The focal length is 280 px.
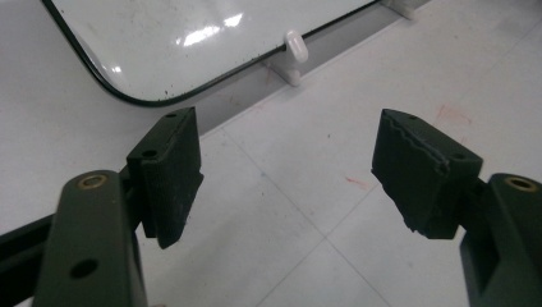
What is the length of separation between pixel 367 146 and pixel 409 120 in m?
0.093

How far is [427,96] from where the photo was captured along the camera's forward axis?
8.79 inches

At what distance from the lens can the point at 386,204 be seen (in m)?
0.166

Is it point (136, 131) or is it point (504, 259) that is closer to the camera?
point (504, 259)

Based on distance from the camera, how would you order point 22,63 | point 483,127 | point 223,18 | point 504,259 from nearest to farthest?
point 504,259 < point 223,18 < point 22,63 < point 483,127

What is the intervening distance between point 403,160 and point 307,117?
4.24 inches

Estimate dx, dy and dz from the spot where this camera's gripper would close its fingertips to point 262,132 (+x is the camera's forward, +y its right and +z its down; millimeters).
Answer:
(74, -10, -9)

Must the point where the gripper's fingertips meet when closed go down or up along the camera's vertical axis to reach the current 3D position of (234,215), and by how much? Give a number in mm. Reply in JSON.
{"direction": "down", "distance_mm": 38}

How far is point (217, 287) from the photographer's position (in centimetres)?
13.0

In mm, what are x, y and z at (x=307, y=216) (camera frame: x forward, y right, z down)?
(155, 20, 35)

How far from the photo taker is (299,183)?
165 millimetres

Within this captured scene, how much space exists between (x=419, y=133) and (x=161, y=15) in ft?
0.441

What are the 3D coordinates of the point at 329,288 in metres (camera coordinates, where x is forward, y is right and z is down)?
(0.136, 0.029, 0.066)

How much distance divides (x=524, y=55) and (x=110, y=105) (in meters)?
0.378

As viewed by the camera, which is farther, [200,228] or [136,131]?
[136,131]

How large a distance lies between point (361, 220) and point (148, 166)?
123 millimetres

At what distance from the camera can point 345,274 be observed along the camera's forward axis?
0.462 ft

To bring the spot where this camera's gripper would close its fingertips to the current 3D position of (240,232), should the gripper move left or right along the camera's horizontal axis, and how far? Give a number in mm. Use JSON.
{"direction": "left", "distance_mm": 20}

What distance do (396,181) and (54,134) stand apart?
18.5 cm

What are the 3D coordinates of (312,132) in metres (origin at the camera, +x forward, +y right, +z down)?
(0.187, 0.028, -0.014)

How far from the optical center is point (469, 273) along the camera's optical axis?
0.221ft

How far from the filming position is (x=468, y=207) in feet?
0.241

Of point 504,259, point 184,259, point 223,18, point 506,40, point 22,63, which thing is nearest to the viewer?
point 504,259

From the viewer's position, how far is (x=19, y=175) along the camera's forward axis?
0.146 meters

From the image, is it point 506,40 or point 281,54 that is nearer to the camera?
point 281,54

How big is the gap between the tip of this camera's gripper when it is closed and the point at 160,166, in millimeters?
48

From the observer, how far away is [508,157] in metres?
0.200
